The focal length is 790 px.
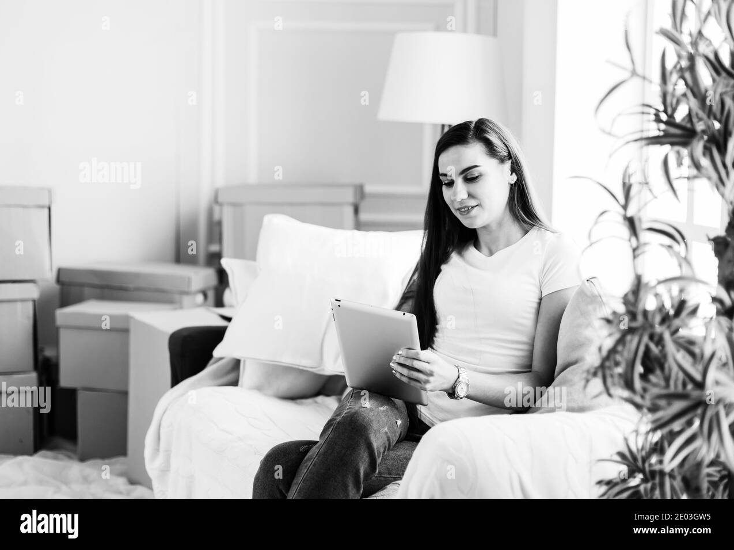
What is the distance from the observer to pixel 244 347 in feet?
6.61

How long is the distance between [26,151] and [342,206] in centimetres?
125

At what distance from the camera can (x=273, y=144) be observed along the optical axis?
3210 millimetres

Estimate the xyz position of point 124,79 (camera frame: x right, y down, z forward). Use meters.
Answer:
(-0.96, -0.77, 3.13)

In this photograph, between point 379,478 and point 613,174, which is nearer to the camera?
point 379,478

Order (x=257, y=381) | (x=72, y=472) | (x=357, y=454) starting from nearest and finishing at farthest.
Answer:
(x=357, y=454) < (x=257, y=381) < (x=72, y=472)

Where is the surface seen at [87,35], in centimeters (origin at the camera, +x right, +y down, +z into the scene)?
(-109, -93, 308)

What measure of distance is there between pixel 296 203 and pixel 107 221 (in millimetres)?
826

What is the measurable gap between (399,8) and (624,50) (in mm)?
1106

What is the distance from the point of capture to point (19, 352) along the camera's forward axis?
273 centimetres

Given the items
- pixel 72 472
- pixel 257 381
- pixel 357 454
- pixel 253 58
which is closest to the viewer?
pixel 357 454

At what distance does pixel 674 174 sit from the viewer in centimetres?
216

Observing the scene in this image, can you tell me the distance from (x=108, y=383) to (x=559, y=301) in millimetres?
1747

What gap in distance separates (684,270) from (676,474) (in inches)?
10.4

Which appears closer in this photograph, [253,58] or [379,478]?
[379,478]

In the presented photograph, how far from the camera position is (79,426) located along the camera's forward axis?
2.77 metres

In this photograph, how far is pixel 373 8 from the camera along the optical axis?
3125 mm

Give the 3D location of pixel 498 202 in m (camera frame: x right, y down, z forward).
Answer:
(0.27, -0.15, 1.63)

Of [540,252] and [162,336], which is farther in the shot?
[162,336]

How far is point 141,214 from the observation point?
3.22 meters

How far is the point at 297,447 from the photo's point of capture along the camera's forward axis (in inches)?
58.9

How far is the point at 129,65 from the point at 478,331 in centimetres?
212

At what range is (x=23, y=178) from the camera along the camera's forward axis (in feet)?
10.1
